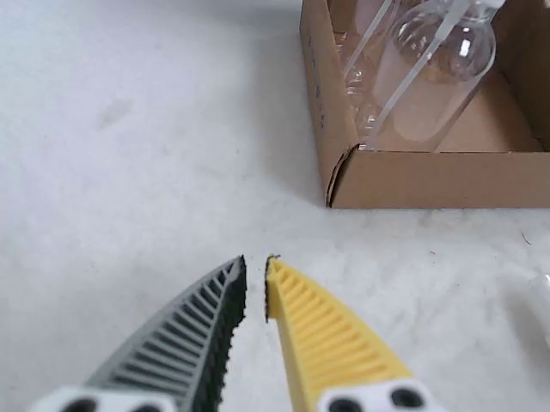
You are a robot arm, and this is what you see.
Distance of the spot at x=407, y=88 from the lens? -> The distance from the camera to the spot at x=407, y=88 is 17.2 centimeters.
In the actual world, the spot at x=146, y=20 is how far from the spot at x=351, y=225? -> The distance of the spot at x=146, y=20 from the spot at x=351, y=225 is about 23.5 centimeters.
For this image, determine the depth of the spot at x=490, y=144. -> The camera depth at the spot at x=490, y=144 is 25.9 centimeters.
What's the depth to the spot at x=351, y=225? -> Along the camera's viewing axis, the spot at x=351, y=225 is 21.5 centimeters out.
